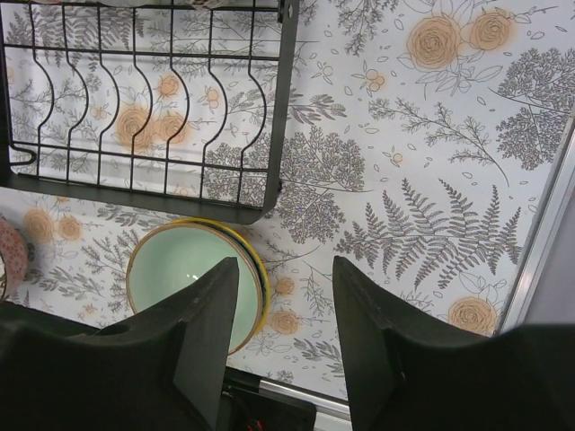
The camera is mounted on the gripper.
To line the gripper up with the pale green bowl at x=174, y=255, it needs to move 98 millimeters to the left.
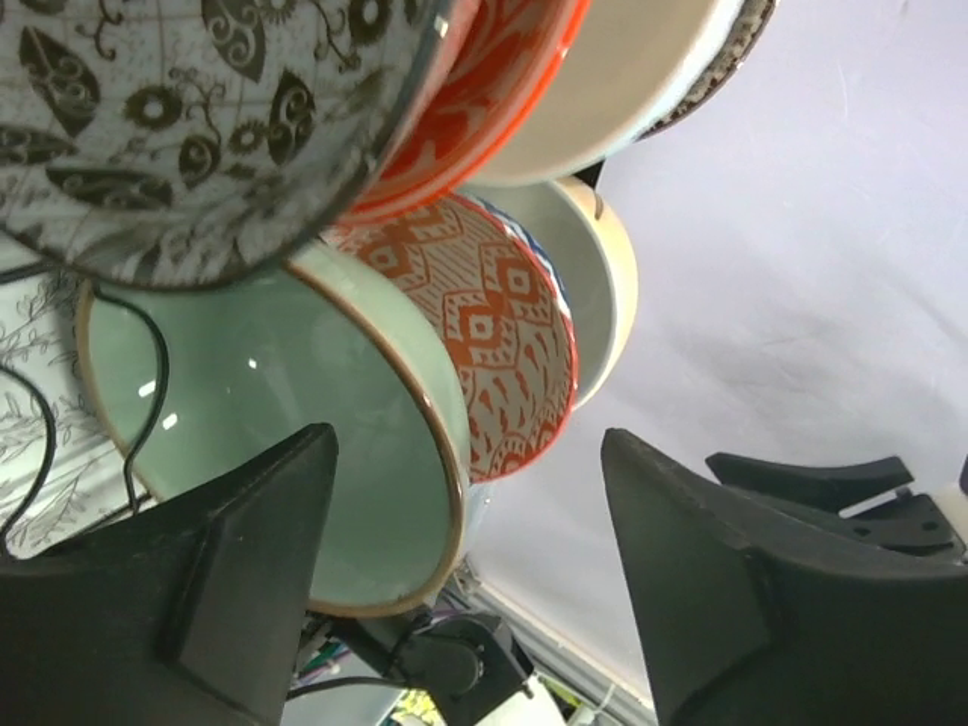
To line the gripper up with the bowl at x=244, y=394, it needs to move 74 millimeters to the left.
